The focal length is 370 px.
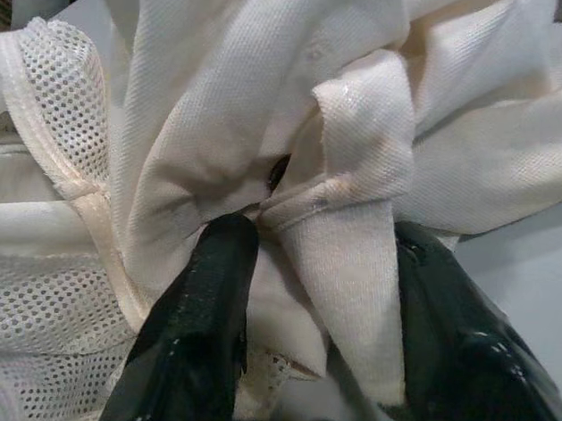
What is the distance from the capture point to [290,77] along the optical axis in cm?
7.3

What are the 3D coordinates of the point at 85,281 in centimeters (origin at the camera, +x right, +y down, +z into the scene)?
(-5.3, 1.9, 9.7)

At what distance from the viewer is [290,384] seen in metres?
0.090

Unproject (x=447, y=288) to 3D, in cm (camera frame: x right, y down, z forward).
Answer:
(3.0, 1.4, 6.4)

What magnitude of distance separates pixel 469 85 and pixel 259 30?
2.15 inches

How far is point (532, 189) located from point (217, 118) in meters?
0.083

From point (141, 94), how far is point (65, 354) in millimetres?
72

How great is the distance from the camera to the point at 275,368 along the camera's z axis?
8.9 cm

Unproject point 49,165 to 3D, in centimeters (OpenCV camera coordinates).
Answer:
(-6.7, -1.3, 10.4)

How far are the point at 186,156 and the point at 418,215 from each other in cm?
6.2

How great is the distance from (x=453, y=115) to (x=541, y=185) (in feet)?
0.096

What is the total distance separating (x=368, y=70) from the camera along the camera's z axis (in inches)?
2.72

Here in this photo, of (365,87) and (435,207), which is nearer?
(365,87)

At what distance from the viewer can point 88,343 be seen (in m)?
0.096

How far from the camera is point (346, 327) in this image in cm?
7.5

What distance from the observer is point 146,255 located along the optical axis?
0.088 meters

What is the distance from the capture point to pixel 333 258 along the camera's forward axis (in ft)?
0.248

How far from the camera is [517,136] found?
0.311 feet

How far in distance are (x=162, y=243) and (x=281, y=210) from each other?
32 mm

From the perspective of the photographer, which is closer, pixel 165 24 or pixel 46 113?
pixel 165 24

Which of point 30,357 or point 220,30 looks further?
point 30,357
